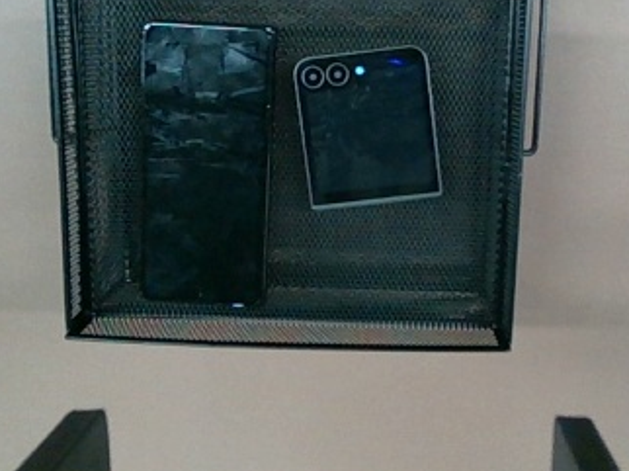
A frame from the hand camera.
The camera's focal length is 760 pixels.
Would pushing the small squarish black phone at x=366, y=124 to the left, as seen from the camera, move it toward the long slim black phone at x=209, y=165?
yes
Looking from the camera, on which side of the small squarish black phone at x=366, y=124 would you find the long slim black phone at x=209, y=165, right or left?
left
